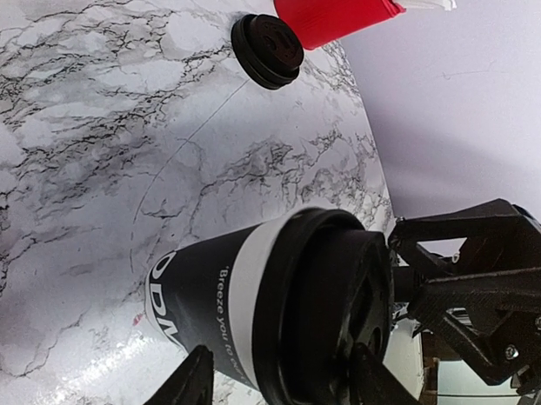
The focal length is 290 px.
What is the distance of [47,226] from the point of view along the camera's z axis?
12.5 cm

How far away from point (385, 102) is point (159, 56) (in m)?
0.505

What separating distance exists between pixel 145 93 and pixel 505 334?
0.253 m

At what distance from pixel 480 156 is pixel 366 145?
0.828 ft

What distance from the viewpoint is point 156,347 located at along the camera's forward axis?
0.528 ft

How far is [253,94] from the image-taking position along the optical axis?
0.900 feet

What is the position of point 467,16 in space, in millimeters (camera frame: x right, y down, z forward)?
(384, -367, 408)

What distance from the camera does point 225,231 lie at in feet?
0.729

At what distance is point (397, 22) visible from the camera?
1.614ft

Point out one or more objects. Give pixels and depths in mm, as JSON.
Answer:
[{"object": "black paper cup", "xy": [198, 295], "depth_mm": 105}]

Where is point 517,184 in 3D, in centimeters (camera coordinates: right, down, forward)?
(50.0, -3.8, 45.1)

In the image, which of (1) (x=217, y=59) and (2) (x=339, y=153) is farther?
(2) (x=339, y=153)

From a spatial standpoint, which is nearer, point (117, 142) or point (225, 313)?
point (225, 313)

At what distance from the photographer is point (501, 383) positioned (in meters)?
0.091

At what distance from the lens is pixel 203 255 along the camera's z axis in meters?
0.118

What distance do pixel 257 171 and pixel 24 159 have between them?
0.188 metres

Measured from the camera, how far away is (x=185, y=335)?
0.386 ft
